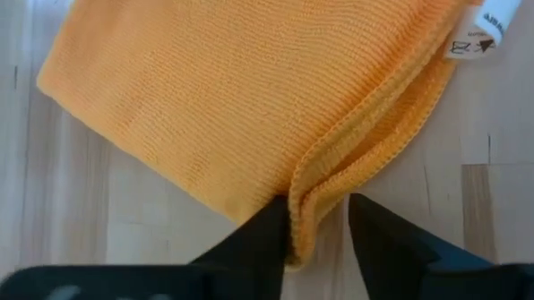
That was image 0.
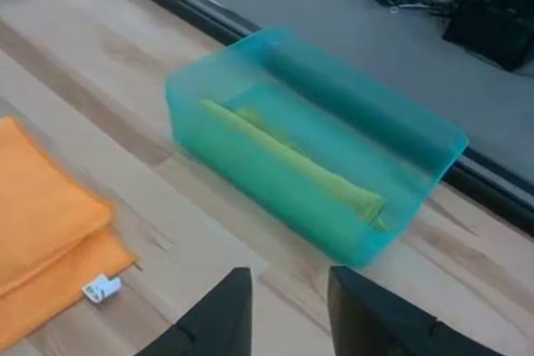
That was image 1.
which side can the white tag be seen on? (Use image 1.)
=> left
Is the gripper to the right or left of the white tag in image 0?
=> left
